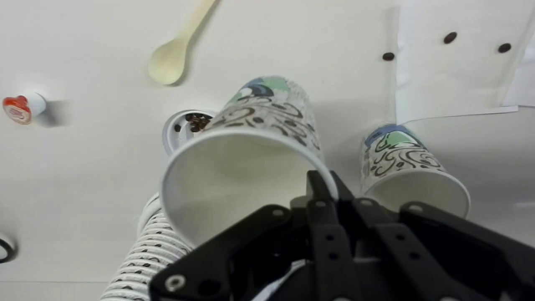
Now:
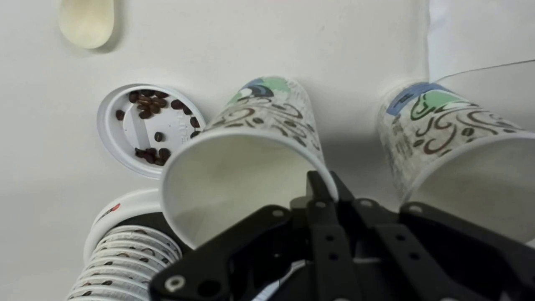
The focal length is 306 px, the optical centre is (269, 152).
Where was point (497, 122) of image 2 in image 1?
[421, 160]
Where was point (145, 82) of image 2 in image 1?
[198, 108]
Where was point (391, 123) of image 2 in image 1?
[364, 151]
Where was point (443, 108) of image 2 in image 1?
[395, 146]
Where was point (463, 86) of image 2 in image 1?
[423, 128]
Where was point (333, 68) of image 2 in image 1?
[329, 109]
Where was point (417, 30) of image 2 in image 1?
[389, 88]
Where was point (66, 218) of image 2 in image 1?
[126, 198]
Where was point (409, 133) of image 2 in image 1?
[371, 161]
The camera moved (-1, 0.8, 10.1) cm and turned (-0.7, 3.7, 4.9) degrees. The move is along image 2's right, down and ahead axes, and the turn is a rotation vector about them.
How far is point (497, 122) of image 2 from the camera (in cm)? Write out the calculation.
Same point in image 1: (421, 160)
Lens distortion: small
With the camera's turn undone = (421, 160) rotated by (0.7, -3.7, -4.9) degrees = (397, 144)
Parallax in x = 397 - 497 = -100 px
Pixels from centre = 397 - 269 = 128 px
Depth = (focal length * move right - pixels from centre * move ahead) / parallax = (306 * (-1) - 128 * 10.1) / (-100) = (-306 - 1292.8) / (-100) = -1598.8 / (-100) = 16.0 cm
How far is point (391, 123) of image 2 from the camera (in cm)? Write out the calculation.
Same point in image 1: (364, 151)
Lens distortion: small
With the camera's turn undone = (364, 151) rotated by (0.7, -3.7, -4.9) degrees = (342, 140)
Parallax in x = 342 - 391 = -49 px
Pixels from centre = 342 - 269 = 73 px
Depth = (focal length * move right - pixels from centre * move ahead) / parallax = (306 * (-1) - 73 * 10.1) / (-49) = (-306 - 737.3) / (-49) = -1043.3 / (-49) = 21.3 cm
